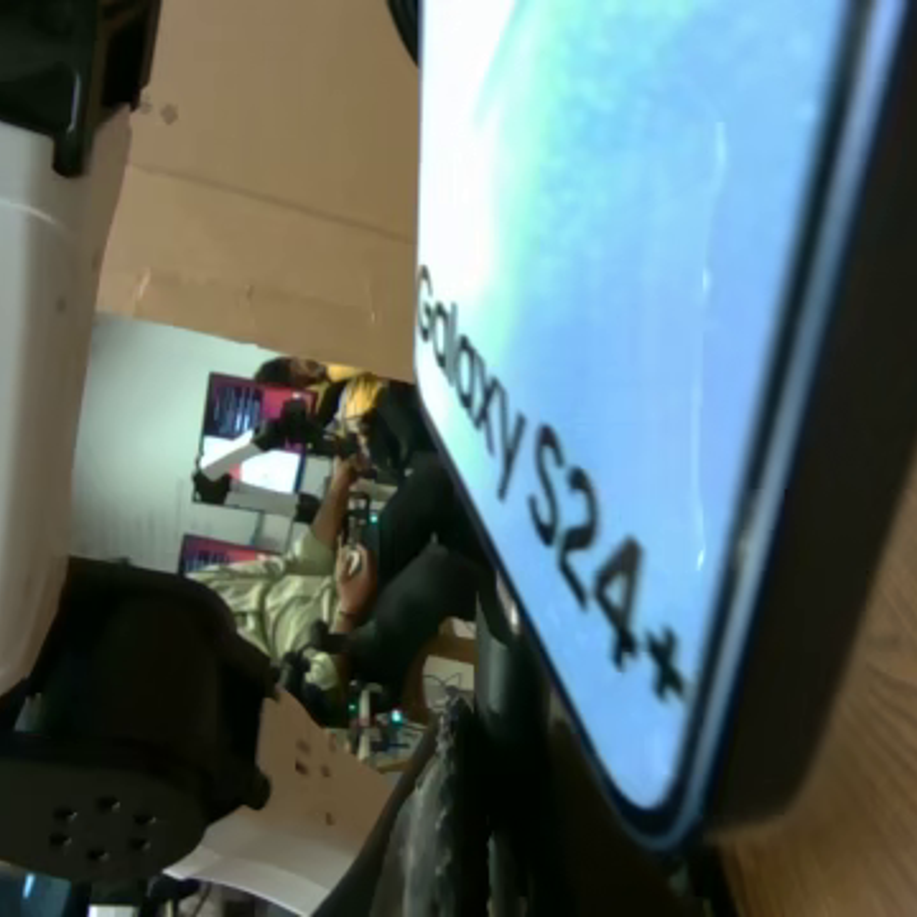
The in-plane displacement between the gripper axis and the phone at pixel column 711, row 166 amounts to 0.3 in right and 2.6 in up.
